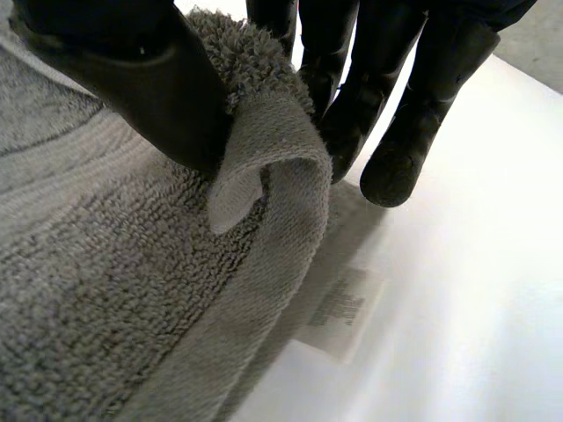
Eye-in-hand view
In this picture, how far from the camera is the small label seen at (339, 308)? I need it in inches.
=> It's about 6.1 inches away.
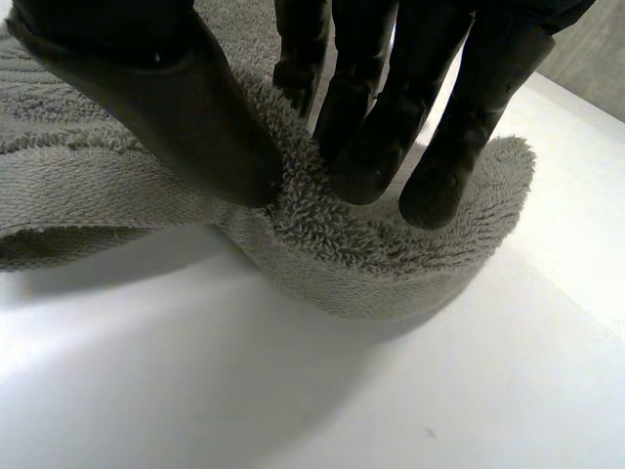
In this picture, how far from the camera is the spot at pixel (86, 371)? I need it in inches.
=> It's about 5.2 inches away.
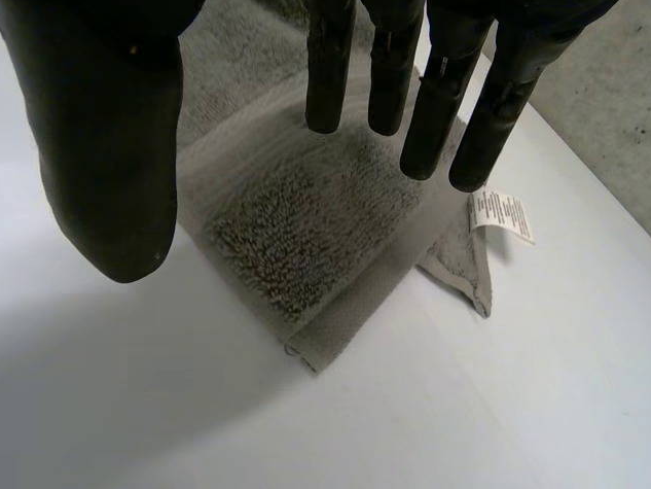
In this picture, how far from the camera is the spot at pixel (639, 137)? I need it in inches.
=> It's about 21.9 inches away.
